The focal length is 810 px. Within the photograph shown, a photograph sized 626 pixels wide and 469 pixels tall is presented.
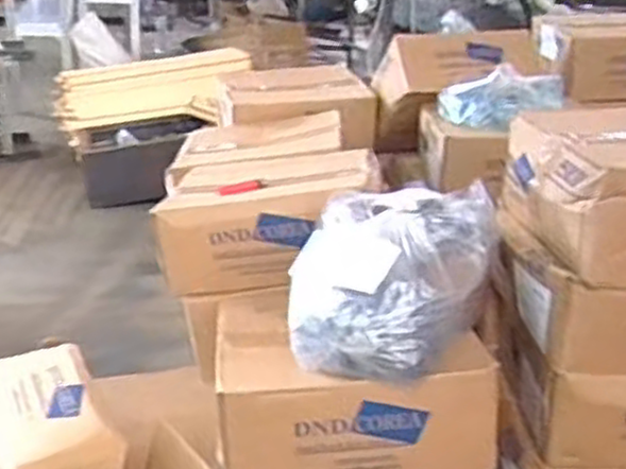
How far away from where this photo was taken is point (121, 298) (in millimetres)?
2254

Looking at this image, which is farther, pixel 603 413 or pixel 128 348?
pixel 128 348

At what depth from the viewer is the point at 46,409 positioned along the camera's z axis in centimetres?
109.1

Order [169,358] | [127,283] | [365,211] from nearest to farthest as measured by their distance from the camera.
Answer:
[365,211], [169,358], [127,283]

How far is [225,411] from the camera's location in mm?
900

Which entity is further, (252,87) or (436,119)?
(252,87)

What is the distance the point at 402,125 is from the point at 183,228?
31.29 inches

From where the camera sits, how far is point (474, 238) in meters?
0.959

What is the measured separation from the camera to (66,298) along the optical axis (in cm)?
226.2

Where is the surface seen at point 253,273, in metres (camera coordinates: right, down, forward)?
(-0.085, 0.055, 1.149)

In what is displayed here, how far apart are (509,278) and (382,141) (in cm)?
88.2

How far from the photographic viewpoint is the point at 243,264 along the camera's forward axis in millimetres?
1155

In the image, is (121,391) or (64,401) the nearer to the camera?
(64,401)

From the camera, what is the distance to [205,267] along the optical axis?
116.6 cm

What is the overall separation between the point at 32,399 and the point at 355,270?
1.688 feet

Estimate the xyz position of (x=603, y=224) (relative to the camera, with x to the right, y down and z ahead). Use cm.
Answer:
(31.3, -1.1, 87.4)

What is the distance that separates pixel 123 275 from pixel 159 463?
1316mm

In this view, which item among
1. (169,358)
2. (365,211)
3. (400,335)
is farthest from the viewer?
(169,358)

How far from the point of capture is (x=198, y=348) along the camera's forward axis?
1.198 meters

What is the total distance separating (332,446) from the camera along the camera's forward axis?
920 mm

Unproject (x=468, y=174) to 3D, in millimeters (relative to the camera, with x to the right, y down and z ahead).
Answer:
(290, -112, 1513)

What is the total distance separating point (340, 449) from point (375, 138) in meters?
1.105

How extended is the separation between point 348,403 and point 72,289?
5.162 ft
